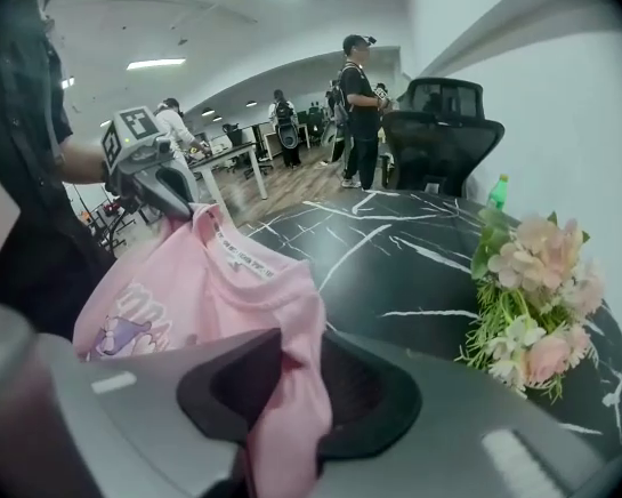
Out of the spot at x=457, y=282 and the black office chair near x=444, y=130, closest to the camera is the spot at x=457, y=282.
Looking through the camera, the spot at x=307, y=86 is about 3.408m away.
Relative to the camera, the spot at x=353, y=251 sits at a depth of 0.241m.
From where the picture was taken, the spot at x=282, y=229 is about 0.314m away.
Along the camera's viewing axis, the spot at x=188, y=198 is 0.224m out.
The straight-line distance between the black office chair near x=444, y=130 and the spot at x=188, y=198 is 0.847m.
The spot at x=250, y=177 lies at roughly 3.341m from the camera.
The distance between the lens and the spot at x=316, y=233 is 0.286m.
